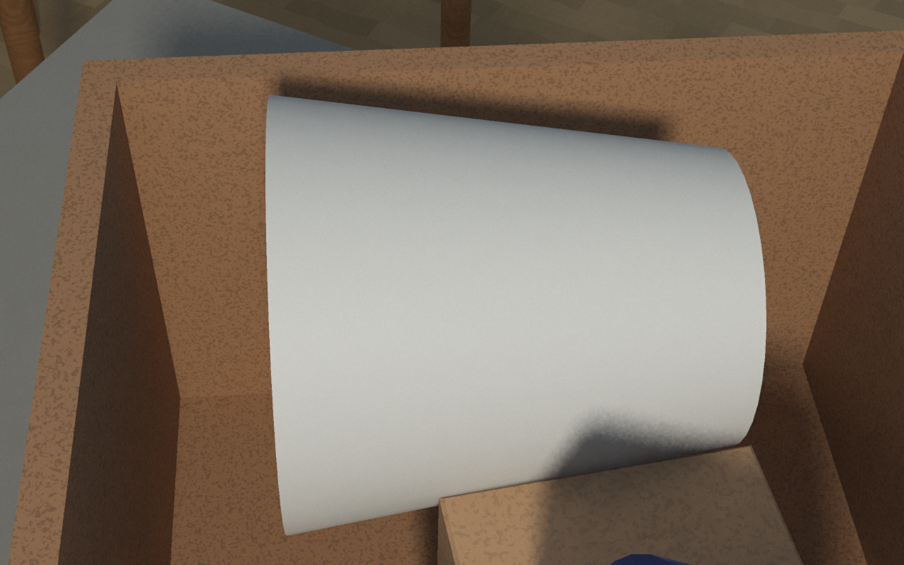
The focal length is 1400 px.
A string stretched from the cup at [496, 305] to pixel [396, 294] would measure eighteen millimetres.
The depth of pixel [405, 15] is one thousand six hundred twenty-nine millimetres.
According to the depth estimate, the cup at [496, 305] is two hundred forty-nine millimetres from the camera.
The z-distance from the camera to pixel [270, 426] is three hundred ninety-eight millimetres.
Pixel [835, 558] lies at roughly three hundred seventy-two millimetres from the camera.
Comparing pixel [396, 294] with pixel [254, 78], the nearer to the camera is pixel [396, 294].
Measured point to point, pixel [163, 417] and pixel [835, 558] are one hundred eighty-two millimetres apart.
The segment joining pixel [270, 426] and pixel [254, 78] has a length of one hundred seventeen millimetres.
